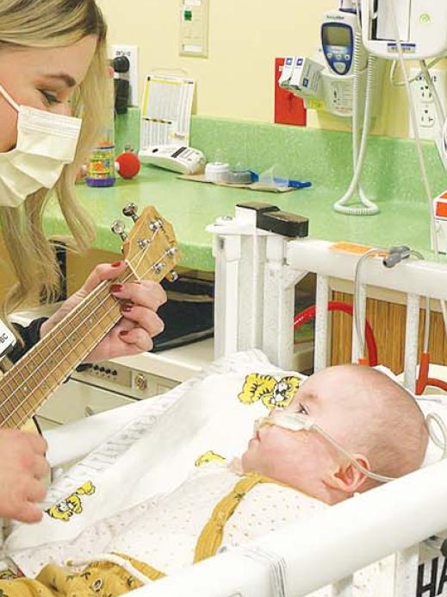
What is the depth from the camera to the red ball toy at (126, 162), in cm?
276.2
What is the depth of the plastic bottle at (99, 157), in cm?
268.6
